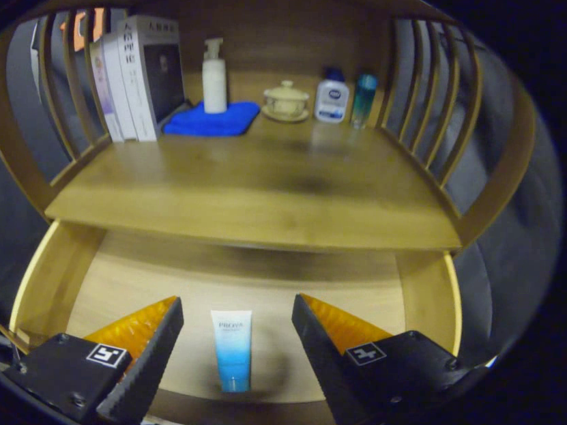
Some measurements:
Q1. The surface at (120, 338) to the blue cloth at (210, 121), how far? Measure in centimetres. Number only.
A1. 34.9

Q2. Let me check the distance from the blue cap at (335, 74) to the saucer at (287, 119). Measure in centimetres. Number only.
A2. 14.5

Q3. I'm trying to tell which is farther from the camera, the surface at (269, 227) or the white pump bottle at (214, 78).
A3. white pump bottle at (214, 78)

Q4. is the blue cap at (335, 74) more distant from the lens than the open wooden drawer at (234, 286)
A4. yep

